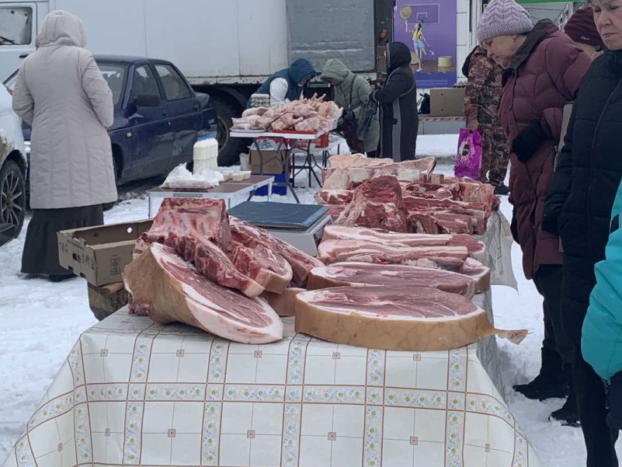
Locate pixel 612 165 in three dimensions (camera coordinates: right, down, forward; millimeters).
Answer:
(1016, -232, 3473)

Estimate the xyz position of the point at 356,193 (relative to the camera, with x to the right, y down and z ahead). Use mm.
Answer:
(212, -192, 4862)

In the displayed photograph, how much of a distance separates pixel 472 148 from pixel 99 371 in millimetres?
4820

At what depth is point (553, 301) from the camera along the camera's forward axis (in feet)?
15.2

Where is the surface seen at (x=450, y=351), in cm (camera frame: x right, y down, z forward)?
(34, 28, 251)

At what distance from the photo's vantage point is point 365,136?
1206 cm

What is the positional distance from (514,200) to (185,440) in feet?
8.59

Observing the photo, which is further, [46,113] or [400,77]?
[400,77]

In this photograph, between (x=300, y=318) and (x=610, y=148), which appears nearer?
(x=300, y=318)

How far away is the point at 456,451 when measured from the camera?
2.51m

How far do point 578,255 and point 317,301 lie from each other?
133cm

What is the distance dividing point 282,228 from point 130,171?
722cm

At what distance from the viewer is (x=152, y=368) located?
2628 millimetres

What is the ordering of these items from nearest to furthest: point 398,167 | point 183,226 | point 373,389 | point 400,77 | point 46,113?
point 373,389
point 183,226
point 398,167
point 46,113
point 400,77

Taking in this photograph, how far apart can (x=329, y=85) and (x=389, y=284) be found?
885cm

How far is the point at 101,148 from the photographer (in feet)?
24.3

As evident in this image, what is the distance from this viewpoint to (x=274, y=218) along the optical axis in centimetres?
394

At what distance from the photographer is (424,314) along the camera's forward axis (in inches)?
102

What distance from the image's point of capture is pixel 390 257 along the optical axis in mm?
3517

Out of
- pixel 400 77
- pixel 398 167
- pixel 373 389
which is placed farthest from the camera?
pixel 400 77

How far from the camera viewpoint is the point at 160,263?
2.72 metres

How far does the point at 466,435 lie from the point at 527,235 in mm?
2249
